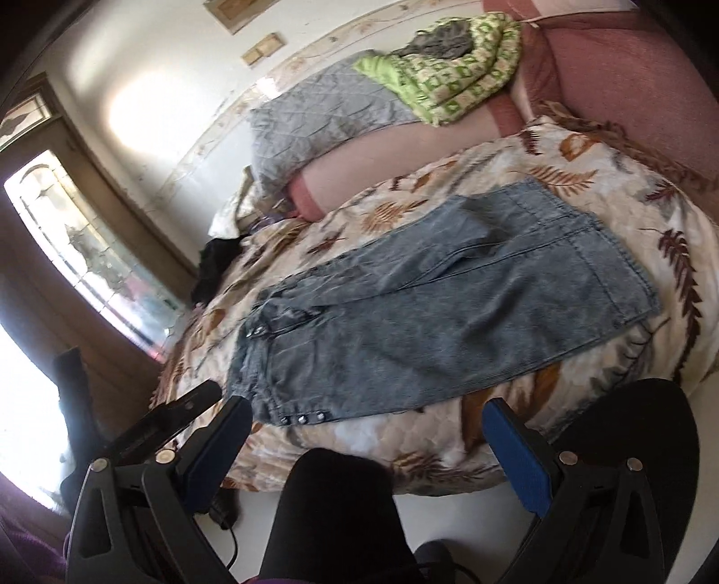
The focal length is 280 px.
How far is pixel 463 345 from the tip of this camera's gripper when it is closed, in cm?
17.4

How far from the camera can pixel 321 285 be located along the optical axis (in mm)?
458

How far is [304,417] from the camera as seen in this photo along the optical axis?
0.334m

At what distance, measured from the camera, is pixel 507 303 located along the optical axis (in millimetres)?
265

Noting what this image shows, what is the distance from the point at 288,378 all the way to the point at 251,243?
0.742 metres

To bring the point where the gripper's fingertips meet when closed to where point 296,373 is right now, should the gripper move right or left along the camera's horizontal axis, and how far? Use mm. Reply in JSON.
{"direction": "left", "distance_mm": 95}

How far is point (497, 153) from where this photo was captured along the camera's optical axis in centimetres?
52.4

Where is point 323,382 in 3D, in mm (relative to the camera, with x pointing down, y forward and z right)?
(82, 341, -51)

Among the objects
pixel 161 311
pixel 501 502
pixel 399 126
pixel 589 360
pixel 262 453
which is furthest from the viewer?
pixel 161 311

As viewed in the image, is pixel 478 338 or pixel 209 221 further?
pixel 209 221

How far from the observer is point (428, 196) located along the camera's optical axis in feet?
1.784

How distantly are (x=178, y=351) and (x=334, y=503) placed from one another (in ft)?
2.419

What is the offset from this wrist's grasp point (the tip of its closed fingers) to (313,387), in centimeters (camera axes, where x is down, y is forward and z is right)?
(5.4, 21.4, -6.6)

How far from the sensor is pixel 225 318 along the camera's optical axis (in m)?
0.690

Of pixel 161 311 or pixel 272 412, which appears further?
pixel 161 311

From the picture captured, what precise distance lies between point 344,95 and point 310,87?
18.4cm

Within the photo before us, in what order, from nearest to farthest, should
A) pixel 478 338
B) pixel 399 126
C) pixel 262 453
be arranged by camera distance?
1. pixel 478 338
2. pixel 262 453
3. pixel 399 126

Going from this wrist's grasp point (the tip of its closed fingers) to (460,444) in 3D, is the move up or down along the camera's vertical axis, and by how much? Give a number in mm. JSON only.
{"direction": "down", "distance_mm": 98}

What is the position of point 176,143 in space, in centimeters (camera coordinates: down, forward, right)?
(-83.6, 89.8, -89.9)

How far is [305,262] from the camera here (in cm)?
64.8

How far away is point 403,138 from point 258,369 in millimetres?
703

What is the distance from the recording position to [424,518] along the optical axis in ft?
1.674

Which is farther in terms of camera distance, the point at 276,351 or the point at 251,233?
the point at 251,233

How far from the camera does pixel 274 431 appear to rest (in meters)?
0.375

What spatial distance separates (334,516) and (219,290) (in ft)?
2.857

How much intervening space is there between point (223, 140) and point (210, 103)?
0.201m

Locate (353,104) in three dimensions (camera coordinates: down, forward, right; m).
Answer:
(-0.604, 0.615, -0.030)
